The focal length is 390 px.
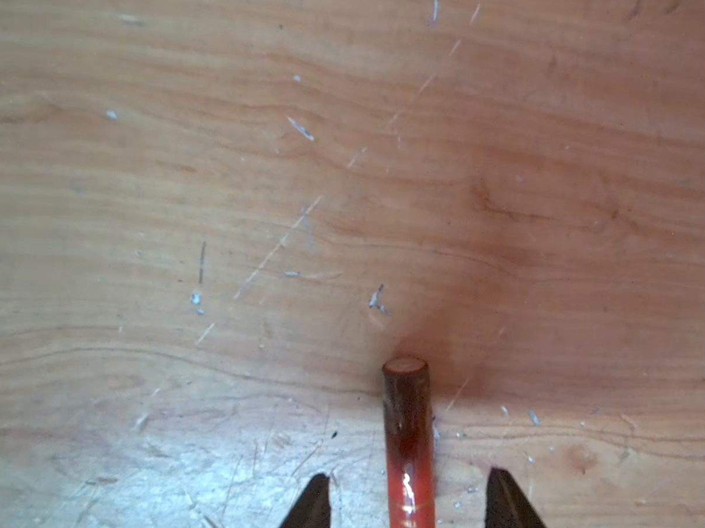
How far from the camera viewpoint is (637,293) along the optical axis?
4.19 inches

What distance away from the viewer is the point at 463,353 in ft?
0.375

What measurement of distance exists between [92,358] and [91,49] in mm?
80

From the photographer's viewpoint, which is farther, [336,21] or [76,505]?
[76,505]

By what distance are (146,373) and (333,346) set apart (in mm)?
56

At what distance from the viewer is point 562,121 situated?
0.344 feet

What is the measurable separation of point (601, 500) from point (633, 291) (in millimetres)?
64

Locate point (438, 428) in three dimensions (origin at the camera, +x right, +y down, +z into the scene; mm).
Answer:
(27, 48, 118)

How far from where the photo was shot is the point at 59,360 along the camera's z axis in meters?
0.129

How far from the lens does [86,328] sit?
127mm

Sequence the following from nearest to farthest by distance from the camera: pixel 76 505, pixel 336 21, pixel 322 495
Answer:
pixel 322 495, pixel 336 21, pixel 76 505

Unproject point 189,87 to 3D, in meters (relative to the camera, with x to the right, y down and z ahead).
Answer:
(-0.043, -0.045, 0.116)

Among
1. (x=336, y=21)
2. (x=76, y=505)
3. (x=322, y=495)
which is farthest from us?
(x=76, y=505)

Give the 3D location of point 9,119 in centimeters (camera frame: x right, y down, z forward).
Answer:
(-9.1, -3.6, 12.3)

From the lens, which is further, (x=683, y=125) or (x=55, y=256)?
(x=55, y=256)

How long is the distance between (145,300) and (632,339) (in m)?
0.146

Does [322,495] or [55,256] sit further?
[55,256]

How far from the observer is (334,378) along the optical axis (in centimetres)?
12.0

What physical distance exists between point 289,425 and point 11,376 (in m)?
0.081

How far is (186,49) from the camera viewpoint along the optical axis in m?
0.115

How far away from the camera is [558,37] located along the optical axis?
0.337 ft

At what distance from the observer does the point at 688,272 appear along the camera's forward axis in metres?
0.104

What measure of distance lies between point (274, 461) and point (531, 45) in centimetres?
13.7
